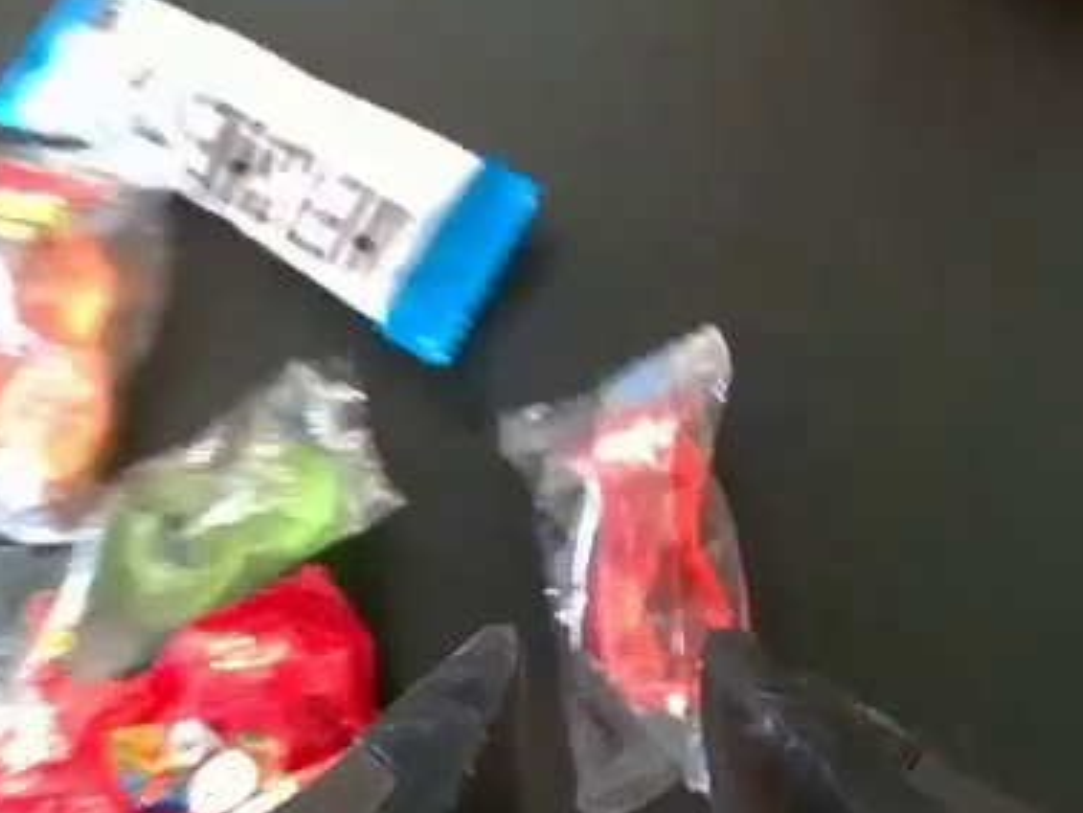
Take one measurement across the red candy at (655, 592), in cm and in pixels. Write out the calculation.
Real size ≈ 6.8 cm
Edge pixels: (611, 378), (697, 791)
Apparent size = sqrt((697 - 611)^2 + (791 - 378)^2) = 422 px
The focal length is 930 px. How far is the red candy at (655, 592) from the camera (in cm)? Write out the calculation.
Distance from the camera = focal length * real size / apparent size = 930 * 6.8 / 422 = 15.0 cm
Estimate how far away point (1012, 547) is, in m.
0.148
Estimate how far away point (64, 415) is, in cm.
15.7
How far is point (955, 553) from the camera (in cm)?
14.9
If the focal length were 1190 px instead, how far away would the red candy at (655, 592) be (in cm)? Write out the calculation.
Distance from the camera = focal length * real size / apparent size = 1190 * 6.8 / 422 = 19.2 cm
